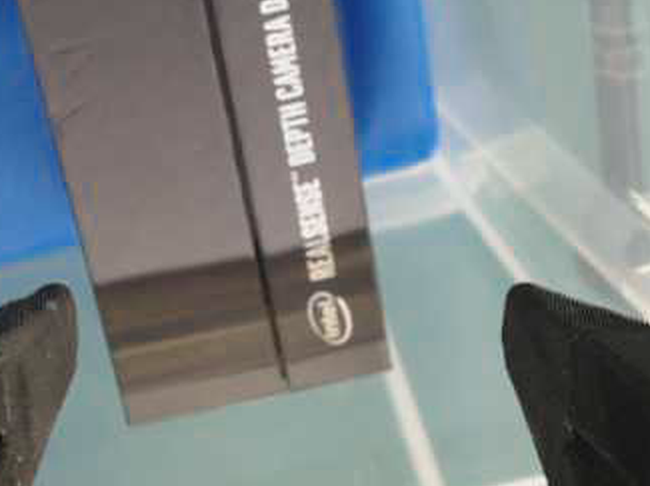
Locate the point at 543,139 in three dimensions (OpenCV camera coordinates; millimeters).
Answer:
(43, -21, 255)

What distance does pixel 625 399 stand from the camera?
0.121 m

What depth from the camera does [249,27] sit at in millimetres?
208

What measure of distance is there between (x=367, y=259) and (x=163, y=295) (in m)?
0.037

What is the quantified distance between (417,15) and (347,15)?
0.056 feet

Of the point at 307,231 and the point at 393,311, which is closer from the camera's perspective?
the point at 307,231

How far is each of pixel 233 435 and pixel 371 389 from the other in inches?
1.11

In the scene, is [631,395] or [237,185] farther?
[237,185]

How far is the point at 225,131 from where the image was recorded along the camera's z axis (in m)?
0.215

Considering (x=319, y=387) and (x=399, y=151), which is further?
(x=399, y=151)

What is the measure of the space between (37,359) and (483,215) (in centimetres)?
15.9

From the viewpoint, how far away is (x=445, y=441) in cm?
22.8

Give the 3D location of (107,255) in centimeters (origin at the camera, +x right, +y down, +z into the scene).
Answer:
(-3.8, 0.2, 22.0)

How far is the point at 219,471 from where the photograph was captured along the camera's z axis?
23.0cm

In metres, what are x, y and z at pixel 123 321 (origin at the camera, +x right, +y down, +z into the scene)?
(-0.036, 0.014, 0.225)

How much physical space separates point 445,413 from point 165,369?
5.2 cm

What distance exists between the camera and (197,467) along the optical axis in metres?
0.233

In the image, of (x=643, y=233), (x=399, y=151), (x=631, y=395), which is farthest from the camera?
(x=399, y=151)

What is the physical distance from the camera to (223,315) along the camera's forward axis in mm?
227

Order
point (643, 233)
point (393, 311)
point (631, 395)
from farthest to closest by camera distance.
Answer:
point (393, 311) > point (643, 233) > point (631, 395)

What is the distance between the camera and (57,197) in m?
0.309

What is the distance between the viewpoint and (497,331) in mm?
258
